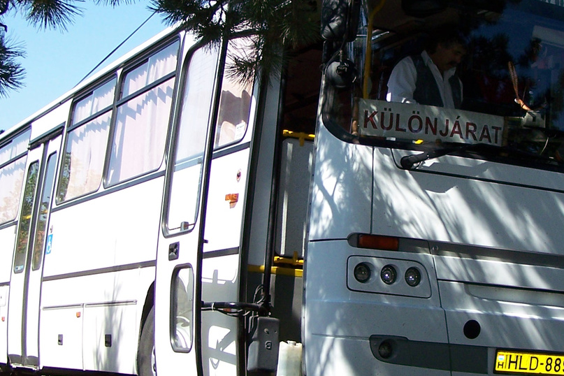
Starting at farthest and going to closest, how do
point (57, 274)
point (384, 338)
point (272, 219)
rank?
point (57, 274) > point (272, 219) > point (384, 338)

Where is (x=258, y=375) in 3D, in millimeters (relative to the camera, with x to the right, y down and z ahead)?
(-160, 1327, 7686)

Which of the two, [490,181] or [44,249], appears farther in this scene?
[44,249]

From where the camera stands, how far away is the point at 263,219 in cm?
797

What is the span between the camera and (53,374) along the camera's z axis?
13.7m

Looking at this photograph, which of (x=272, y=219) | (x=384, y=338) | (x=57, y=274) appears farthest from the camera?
(x=57, y=274)

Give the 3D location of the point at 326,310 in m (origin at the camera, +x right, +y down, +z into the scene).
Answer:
(0.28, 0.77, 6.75)

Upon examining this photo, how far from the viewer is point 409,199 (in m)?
6.87

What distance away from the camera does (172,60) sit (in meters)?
10.1

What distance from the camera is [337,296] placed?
6.71 metres

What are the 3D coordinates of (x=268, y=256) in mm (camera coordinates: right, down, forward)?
(-93, 496, 7831)

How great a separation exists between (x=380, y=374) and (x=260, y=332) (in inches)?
50.2

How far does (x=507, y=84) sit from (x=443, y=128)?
0.58m

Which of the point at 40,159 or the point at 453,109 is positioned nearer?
the point at 453,109

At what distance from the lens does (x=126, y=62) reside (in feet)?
38.1

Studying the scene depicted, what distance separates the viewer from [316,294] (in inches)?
270

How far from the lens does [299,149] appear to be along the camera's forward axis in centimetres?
808

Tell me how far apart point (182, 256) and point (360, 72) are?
258 cm

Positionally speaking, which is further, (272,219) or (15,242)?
(15,242)

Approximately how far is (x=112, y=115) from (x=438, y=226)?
5.76m

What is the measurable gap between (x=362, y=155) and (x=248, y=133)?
57.0 inches

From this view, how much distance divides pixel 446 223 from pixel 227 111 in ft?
7.83

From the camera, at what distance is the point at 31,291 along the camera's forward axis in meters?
13.7
